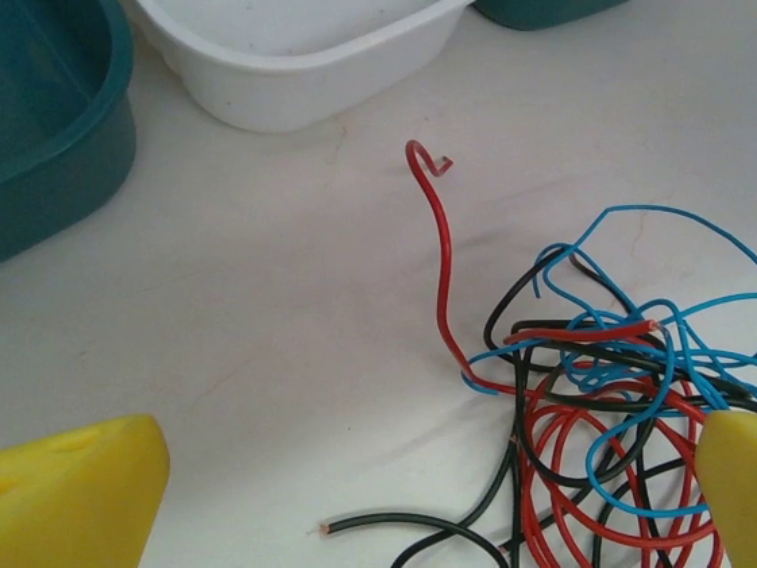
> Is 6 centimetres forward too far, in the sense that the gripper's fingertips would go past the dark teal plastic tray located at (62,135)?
No.
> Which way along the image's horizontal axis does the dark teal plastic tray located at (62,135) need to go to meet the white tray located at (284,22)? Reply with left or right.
Right.
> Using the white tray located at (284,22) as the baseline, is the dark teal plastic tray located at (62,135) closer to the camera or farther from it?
Closer.
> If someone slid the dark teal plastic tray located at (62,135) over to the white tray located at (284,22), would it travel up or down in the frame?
Up.
